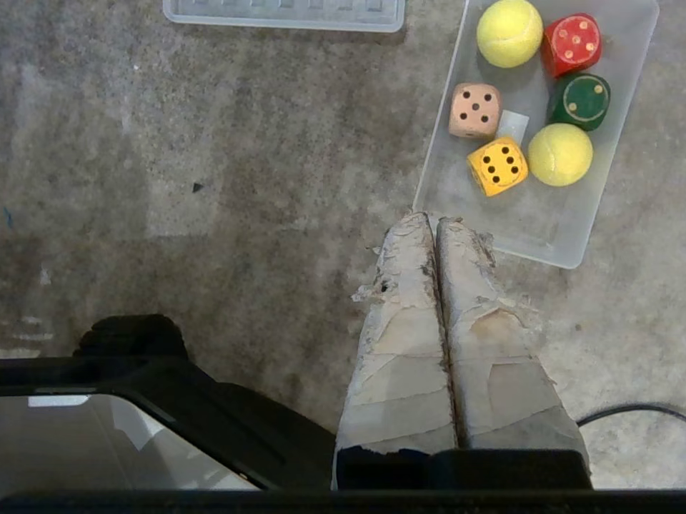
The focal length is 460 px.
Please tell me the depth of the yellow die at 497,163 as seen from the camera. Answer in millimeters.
Roughly 477 mm.
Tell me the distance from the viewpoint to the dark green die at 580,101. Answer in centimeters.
Roughly 46.1 cm.
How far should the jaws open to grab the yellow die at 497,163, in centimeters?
Roughly 5.4 cm.
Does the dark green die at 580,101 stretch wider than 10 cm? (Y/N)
N.
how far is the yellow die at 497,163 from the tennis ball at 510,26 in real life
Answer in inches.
Roughly 5.3 in.
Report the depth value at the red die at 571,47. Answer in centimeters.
Roughly 45.6 cm.
